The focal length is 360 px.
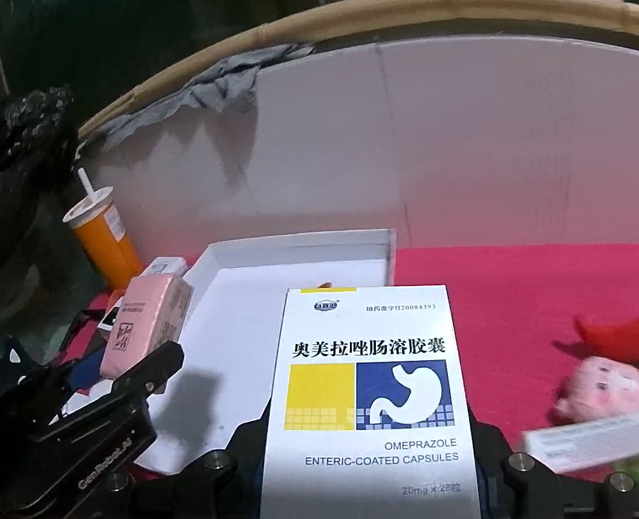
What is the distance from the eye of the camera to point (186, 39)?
553mm

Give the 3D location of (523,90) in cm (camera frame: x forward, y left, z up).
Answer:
(28.8, -19.8, 18.0)

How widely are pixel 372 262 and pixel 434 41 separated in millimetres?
262

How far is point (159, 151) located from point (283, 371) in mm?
460

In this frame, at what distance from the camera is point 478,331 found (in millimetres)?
299

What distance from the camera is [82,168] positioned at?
0.45m

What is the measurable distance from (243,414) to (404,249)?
272mm

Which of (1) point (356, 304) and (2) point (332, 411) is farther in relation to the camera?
(1) point (356, 304)

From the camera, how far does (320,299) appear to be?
0.364 feet

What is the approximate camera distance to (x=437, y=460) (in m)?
0.07

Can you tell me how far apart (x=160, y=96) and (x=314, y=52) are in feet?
0.72

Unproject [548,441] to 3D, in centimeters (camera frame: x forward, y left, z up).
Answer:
(14.7, -12.5, -9.9)

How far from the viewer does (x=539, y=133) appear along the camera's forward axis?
306 millimetres

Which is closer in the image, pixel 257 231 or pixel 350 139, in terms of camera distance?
pixel 350 139

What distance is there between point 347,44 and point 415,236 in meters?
0.25

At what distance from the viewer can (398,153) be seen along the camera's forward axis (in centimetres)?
37.2

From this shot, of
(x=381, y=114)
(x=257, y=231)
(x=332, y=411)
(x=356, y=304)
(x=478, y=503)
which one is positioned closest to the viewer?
(x=478, y=503)

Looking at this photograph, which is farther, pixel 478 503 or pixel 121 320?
pixel 121 320

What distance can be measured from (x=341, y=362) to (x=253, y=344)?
28.2 centimetres

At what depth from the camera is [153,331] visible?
194 mm

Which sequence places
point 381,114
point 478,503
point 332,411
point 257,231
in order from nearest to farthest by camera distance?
point 478,503, point 332,411, point 381,114, point 257,231

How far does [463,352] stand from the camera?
28.6 cm

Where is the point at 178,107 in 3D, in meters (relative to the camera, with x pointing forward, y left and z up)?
(0.396, 0.182, 0.194)
